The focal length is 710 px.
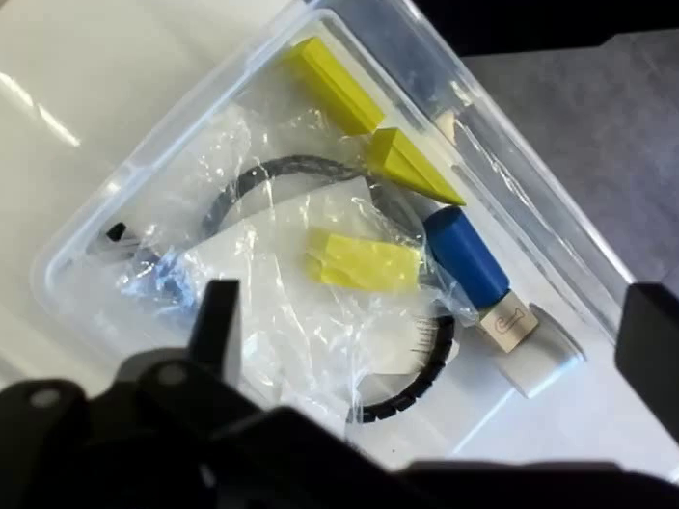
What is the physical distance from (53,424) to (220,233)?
31.8cm

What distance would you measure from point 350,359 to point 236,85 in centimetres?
18.5

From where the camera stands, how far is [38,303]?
39.4cm

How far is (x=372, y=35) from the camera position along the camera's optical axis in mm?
414

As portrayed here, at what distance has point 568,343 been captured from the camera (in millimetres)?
489

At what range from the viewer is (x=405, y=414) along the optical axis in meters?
0.476

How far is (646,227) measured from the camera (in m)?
1.404

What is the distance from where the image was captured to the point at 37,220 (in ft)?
1.260

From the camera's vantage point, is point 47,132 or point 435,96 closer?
point 47,132

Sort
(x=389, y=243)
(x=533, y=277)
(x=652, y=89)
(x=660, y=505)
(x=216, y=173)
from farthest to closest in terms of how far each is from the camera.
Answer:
(x=652, y=89), (x=533, y=277), (x=389, y=243), (x=216, y=173), (x=660, y=505)

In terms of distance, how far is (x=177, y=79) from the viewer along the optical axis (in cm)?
38.8

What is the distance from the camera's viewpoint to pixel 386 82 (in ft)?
1.381

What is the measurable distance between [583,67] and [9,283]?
115.5cm

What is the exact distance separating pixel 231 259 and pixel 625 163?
44.46 inches

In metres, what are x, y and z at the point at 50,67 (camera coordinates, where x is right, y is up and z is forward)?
(-0.155, 0.100, 0.368)

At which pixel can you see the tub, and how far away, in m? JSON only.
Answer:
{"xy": [405, 47], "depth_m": 0.421}

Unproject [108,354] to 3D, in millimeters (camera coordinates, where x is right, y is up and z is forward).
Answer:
(-137, -59, 412)
